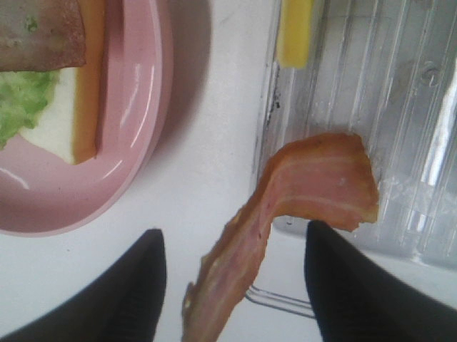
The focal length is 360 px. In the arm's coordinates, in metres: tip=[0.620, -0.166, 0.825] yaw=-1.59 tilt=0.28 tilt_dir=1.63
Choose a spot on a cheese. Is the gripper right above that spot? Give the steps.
Cheese: pixel (295, 31)
Going straight down, the gripper lands at: (229, 250)
Error right in the image ~ 0.016 m
Error up in the image ~ 0.069 m
Image right, in the arm's axes = (cos(yaw), sin(yaw)) = (cos(-1.59), sin(-1.59)) = (-0.019, -1.000)
Image up, in the arm's axes = (-sin(yaw), cos(yaw)) = (1.000, -0.019)
Move = error right * image right + error up * image up = 0.016 * (-0.019, -1.000) + 0.069 * (1.000, -0.019) = (0.069, -0.017) m
New position = tip + move = (0.620, -0.166) + (0.069, -0.017) = (0.689, -0.183) m
Length of the move = sqrt(0.069**2 + (-0.017)**2) = 0.071 m
Lined up (within 0.02 m)? 0.071 >= 0.02, so no
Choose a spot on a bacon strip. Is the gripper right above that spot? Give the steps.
Bacon strip: pixel (314, 192)
Going straight down, the gripper lands at: (229, 250)
Error right in the image ~ 0.026 m
Error up in the image ~ -0.005 m, after correcting for the viewing angle (in raw pixels, the point is above the landing spot)
Image right, in the arm's axes = (cos(yaw), sin(yaw)) = (cos(-1.59), sin(-1.59)) = (-0.019, -1.000)
Image up, in the arm's axes = (-sin(yaw), cos(yaw)) = (1.000, -0.019)
Move = error right * image right + error up * image up = 0.026 * (-0.019, -1.000) + (-0.005) * (1.000, -0.019) = (-0.005, -0.026) m
New position = tip + move = (0.620, -0.166) + (-0.005, -0.026) = (0.615, -0.192) m
Length of the move = sqrt((-0.005)**2 + (-0.026)**2) = 0.026 m
Lined up (within 0.02 m)? 0.026 >= 0.02, so no
